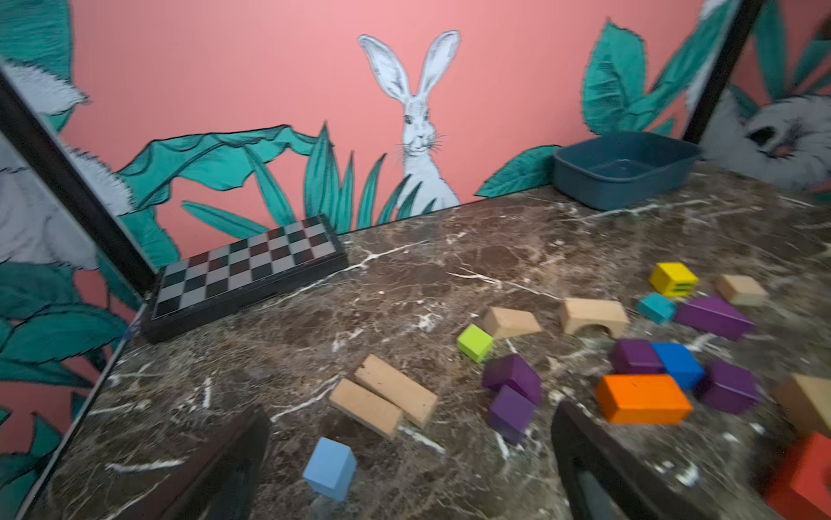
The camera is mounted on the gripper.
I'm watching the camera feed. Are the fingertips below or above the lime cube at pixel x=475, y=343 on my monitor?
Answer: Below.
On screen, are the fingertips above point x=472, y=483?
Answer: Yes.
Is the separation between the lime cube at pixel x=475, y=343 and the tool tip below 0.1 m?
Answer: No.
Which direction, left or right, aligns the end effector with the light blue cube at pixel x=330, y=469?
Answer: Left.
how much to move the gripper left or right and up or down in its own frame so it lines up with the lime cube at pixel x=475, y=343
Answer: Right 0.076 m, then down 0.146 m.
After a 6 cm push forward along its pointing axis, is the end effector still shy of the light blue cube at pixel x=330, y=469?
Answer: Yes.
